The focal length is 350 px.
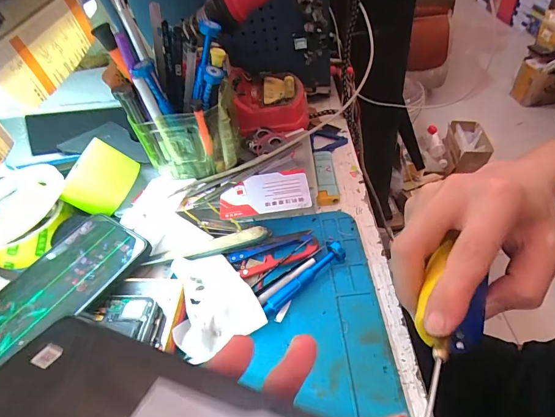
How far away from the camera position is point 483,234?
196 mm

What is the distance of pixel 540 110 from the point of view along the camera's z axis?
2.093 meters

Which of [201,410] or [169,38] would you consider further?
[169,38]

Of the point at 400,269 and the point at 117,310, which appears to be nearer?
the point at 400,269

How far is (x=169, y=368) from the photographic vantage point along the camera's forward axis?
0.141 meters

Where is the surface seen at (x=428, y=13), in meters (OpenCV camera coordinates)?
(0.698, -0.905, 1.631)

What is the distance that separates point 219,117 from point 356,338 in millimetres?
220

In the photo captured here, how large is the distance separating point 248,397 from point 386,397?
0.449 ft

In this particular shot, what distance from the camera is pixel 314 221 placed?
13.54 inches

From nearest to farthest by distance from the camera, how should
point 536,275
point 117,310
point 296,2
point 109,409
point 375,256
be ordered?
point 109,409 → point 536,275 → point 117,310 → point 375,256 → point 296,2

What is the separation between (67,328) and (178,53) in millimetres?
228

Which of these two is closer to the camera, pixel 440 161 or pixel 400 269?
pixel 400 269

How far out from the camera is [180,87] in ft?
1.030

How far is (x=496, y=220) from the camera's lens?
7.77 inches

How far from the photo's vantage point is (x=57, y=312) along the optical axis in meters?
0.265

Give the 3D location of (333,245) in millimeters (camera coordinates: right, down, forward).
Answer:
(48, 32, 300)

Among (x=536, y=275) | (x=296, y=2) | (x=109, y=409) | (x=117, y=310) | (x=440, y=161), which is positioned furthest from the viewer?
(x=440, y=161)

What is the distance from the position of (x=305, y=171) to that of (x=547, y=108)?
2.341m

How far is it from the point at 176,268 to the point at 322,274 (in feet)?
0.412

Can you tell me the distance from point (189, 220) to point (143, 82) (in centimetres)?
12.4

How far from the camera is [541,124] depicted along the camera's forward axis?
2063 mm

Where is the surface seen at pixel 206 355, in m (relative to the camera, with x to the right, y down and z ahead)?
(-0.051, 0.106, 0.256)

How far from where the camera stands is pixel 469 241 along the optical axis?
7.73 inches
